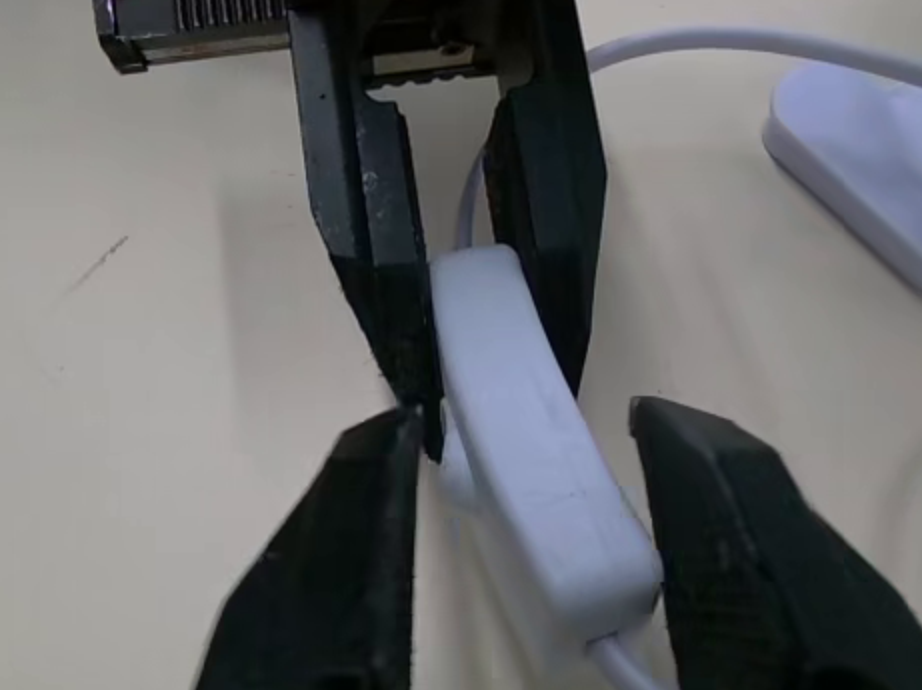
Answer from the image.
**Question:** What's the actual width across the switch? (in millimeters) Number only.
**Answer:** 19

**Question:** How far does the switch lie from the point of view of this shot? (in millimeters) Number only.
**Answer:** 93

